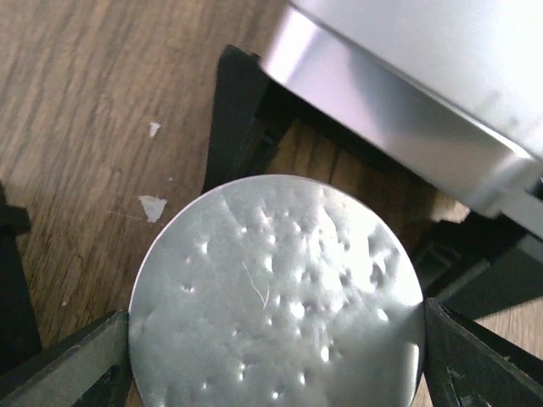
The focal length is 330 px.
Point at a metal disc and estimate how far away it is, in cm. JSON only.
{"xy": [277, 296], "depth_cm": 8.9}
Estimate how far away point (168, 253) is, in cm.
9.2
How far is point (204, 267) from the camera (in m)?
0.09
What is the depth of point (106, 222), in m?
0.16
